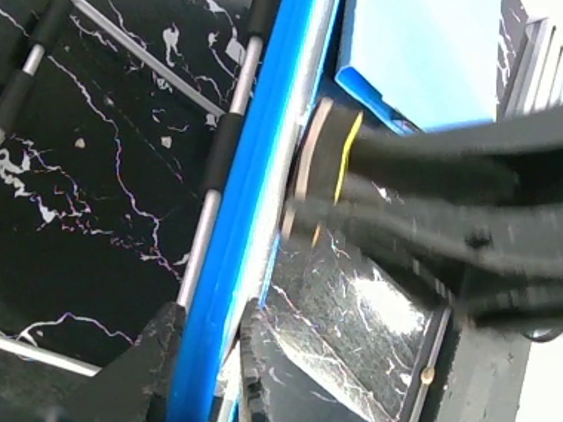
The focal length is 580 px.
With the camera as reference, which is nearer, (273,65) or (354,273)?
(273,65)

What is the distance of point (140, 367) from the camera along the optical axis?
0.100 metres

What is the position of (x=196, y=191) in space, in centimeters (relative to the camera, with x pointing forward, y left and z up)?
(29.9, 4.5, 1.0)

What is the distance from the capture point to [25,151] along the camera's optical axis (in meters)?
0.234

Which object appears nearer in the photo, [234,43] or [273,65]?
[273,65]

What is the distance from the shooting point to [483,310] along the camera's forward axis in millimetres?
239

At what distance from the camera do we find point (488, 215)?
0.676ft

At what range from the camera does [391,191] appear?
0.271 m

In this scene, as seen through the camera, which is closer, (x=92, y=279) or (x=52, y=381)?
(x=52, y=381)

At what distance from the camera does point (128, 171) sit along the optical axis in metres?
0.270

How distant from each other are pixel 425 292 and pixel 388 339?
0.555ft

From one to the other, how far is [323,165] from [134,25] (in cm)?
12.9

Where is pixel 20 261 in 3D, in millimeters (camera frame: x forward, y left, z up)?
(225, 107, -20)

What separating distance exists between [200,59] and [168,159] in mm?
63

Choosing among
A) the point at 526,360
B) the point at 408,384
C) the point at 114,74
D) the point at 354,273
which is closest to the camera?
the point at 114,74

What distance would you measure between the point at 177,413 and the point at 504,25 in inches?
25.87

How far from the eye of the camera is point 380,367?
40.0 centimetres

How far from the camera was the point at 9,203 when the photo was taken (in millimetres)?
225

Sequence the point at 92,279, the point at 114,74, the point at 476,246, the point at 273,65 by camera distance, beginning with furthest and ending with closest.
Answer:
the point at 114,74, the point at 92,279, the point at 476,246, the point at 273,65

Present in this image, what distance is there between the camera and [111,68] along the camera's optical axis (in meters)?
0.272

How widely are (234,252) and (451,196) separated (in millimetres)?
163

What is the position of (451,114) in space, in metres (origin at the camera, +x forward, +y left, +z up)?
(0.505, -0.140, 0.080)

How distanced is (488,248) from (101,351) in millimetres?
163
